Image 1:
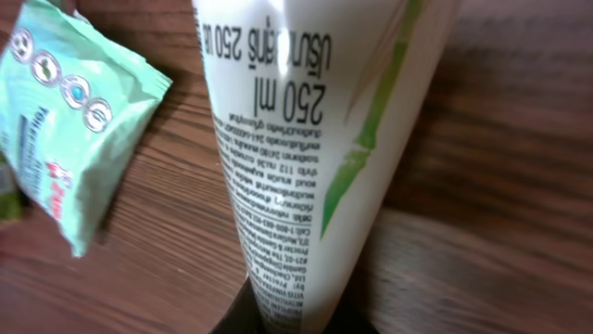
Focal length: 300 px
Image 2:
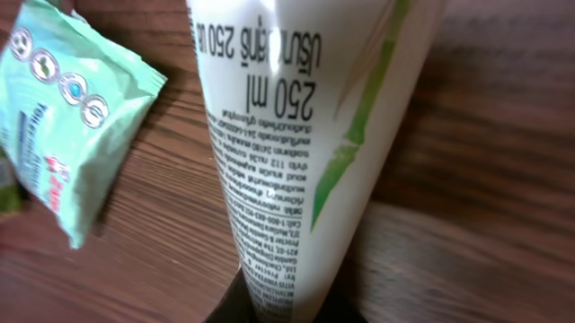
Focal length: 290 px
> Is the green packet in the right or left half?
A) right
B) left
B
